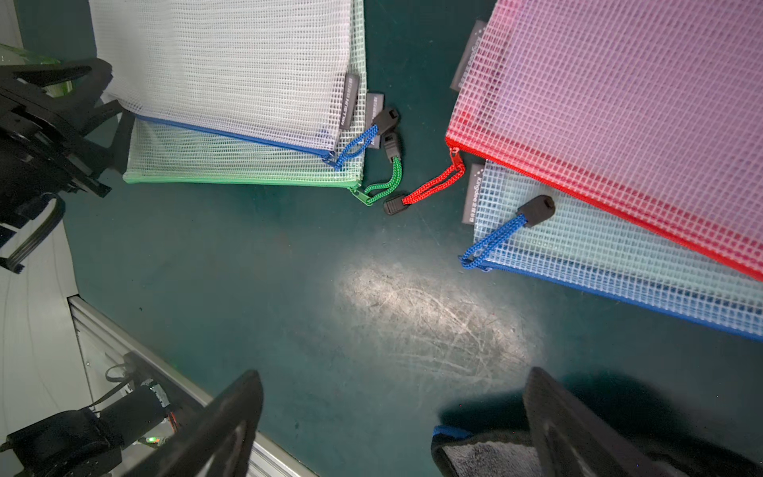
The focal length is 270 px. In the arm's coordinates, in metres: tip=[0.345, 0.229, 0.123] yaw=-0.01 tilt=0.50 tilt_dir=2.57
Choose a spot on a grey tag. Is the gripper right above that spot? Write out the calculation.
Grey tag: at (475, 171)
Where the gripper would land: (456, 281)
Offset right in the image ≈ 0.010 m
Offset up in the image ≈ 0.073 m
Image right, in the arm's axes = (cos(yaw), sin(yaw)) = (cos(-0.01), sin(-0.01)) = (1.000, -0.010)
Image up, in the arm's axes = (-sin(yaw), cos(yaw)) = (0.010, 1.000)
Move = offset right × image right + offset up × image up = 0.010 × (1.000, -0.010) + 0.073 × (0.010, 1.000) = (0.011, 0.073) m
Target = tip + move = (0.345, 0.229) + (0.011, 0.073) = (0.356, 0.302) m
Length of the move = √(0.011² + 0.073²) = 0.074 m
Lined up (within 0.02 m)? 0.074 ≥ 0.02, so no
